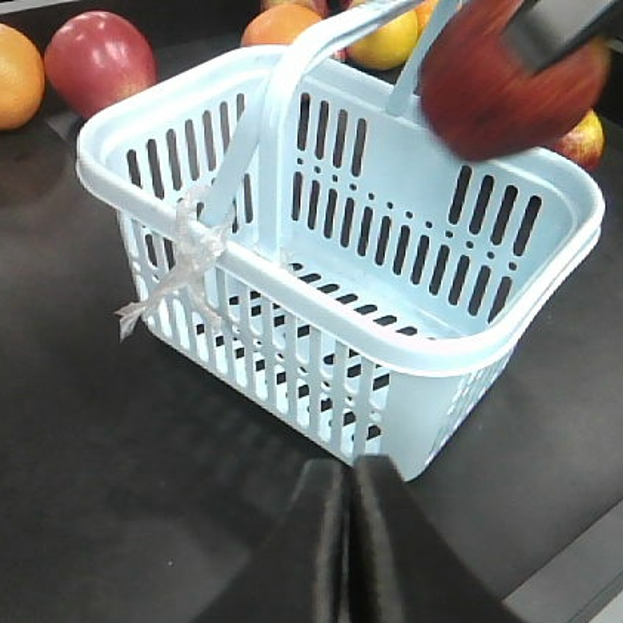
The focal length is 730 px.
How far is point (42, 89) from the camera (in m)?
0.66
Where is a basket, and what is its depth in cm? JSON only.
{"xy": [373, 284], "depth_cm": 55.6}
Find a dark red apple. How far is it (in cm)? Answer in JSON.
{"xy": [489, 107], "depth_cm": 38.3}
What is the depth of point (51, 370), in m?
0.49
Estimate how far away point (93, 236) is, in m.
0.58
